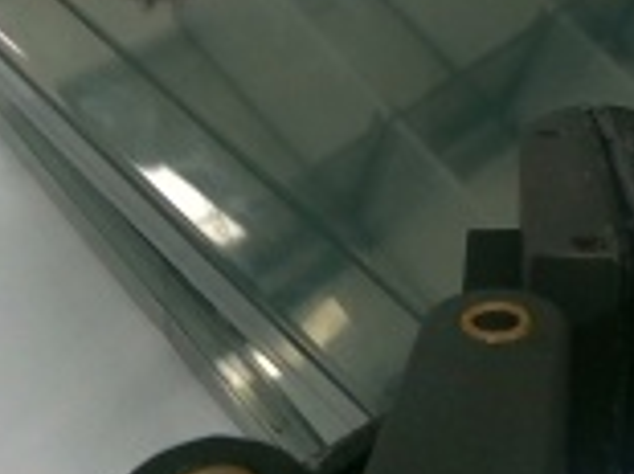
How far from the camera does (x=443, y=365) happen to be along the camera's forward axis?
7.1cm

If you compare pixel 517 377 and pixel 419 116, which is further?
pixel 419 116

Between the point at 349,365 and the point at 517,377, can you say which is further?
the point at 349,365

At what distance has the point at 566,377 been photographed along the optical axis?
68 millimetres

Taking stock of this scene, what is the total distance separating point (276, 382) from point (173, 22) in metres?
0.071

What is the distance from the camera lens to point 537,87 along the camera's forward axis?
177 millimetres

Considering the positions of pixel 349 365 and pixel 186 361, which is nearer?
pixel 349 365

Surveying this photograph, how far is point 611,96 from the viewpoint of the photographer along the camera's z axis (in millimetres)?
179

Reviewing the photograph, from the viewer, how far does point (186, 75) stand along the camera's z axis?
0.168 m

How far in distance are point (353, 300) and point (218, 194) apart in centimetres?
2.8

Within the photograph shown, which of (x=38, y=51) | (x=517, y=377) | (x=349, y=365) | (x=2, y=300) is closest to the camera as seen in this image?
(x=517, y=377)

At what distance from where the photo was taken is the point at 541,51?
0.181 metres

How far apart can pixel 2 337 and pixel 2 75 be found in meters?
0.050

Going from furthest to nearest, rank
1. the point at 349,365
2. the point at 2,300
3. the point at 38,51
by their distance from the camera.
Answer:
the point at 2,300 → the point at 38,51 → the point at 349,365

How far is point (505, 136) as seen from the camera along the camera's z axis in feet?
0.558

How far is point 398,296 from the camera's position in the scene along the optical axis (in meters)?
0.144

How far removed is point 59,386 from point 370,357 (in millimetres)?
72

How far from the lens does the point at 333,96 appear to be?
16.8 centimetres

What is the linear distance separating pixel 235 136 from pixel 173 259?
0.079 feet

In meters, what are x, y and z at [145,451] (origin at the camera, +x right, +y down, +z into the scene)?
(-0.030, 0.039, 0.176)

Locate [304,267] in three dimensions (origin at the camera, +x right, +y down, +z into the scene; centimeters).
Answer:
(-0.1, 0.5, 14.4)

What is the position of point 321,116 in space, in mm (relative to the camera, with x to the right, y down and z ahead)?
(1, -22, 166)
